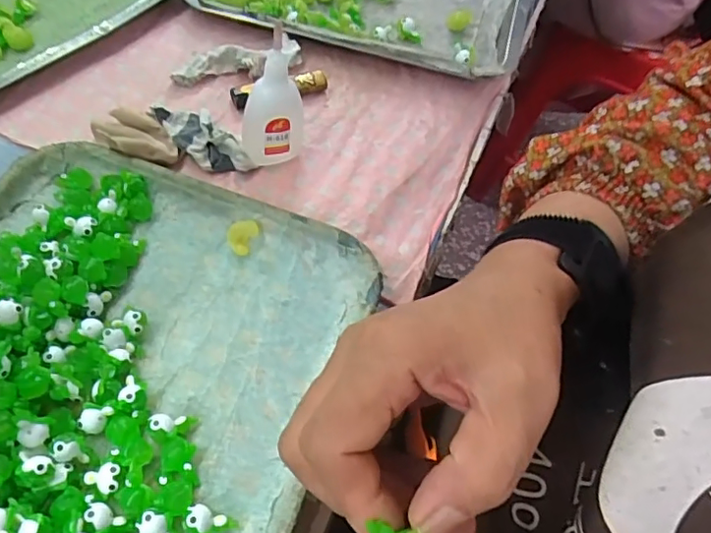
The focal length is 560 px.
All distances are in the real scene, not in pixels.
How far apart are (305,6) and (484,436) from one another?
1.408ft

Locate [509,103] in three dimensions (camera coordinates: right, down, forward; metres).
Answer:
(0.139, -0.150, 0.532)

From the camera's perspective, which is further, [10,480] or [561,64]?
[561,64]

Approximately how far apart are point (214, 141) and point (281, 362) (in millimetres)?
178

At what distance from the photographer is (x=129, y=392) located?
290 millimetres

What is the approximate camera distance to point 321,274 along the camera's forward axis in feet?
1.20

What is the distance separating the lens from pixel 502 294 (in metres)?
0.23

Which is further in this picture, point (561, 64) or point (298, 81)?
point (561, 64)

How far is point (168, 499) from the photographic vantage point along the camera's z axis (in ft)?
0.87

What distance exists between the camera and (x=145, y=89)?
448mm

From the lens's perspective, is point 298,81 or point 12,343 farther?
point 298,81

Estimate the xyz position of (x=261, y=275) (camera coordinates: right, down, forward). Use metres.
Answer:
(-0.063, 0.006, 0.359)

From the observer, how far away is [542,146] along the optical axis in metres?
0.34

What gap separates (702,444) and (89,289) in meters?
0.31

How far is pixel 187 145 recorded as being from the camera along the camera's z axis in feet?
1.30

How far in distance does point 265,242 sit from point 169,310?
0.08 meters

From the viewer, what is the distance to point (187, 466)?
0.28m

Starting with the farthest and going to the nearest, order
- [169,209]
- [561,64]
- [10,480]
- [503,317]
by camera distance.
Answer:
[561,64], [169,209], [10,480], [503,317]

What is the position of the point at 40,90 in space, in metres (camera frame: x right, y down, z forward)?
(-0.248, -0.138, 0.414)

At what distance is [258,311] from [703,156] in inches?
9.96

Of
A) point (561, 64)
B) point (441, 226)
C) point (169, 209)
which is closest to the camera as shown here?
point (169, 209)

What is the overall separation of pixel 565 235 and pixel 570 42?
926 millimetres

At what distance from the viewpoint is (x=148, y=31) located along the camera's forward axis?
46.8 cm
